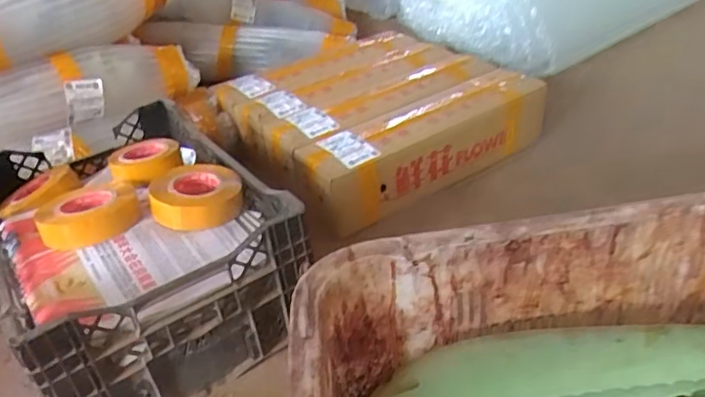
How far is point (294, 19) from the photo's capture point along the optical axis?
187.1 cm

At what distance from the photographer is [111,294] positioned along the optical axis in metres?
0.780

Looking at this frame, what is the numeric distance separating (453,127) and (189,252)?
65.8cm

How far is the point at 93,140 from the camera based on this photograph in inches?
50.75

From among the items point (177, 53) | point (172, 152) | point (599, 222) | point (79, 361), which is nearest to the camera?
point (599, 222)

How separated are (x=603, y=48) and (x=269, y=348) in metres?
1.484

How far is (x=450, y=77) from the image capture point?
1.390 metres

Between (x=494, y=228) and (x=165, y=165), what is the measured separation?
70.3 cm

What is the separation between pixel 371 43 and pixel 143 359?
1.130m

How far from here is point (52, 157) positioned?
3.839 ft

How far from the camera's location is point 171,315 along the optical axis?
2.431ft

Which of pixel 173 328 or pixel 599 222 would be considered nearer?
pixel 599 222

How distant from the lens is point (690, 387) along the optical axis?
461 millimetres

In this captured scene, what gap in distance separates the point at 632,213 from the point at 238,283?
51.9 cm

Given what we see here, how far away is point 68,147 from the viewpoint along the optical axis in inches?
47.07

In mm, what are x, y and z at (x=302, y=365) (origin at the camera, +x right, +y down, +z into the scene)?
(-35, 118, 396)

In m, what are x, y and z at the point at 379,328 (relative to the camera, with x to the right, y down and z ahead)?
(0.026, 0.124, 0.534)

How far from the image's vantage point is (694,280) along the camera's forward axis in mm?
550

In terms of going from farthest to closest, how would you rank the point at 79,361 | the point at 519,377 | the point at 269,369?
the point at 269,369
the point at 79,361
the point at 519,377

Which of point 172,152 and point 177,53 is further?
point 177,53

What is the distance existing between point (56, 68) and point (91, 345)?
768 mm

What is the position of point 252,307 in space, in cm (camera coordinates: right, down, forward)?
(-14.8, 15.9, 82.3)

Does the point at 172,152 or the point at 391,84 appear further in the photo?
the point at 391,84
